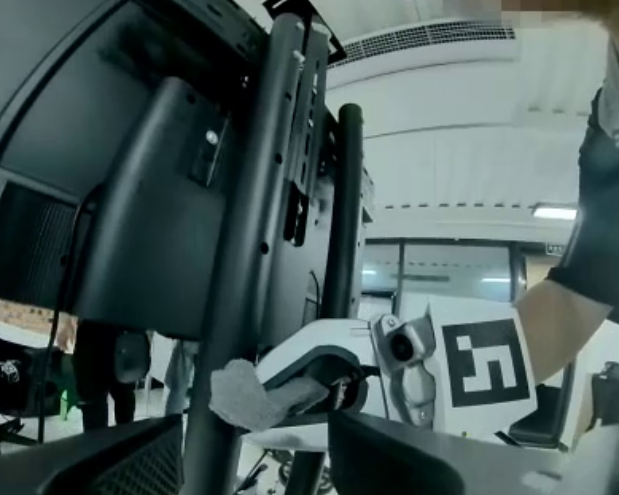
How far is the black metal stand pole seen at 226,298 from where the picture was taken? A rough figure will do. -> 17 centimeters
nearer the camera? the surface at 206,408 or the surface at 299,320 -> the surface at 206,408
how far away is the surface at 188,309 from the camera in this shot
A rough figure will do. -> 23 centimeters
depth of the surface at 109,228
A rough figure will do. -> 18 centimeters
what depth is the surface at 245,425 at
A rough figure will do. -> 11 centimeters
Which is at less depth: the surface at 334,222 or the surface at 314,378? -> the surface at 314,378
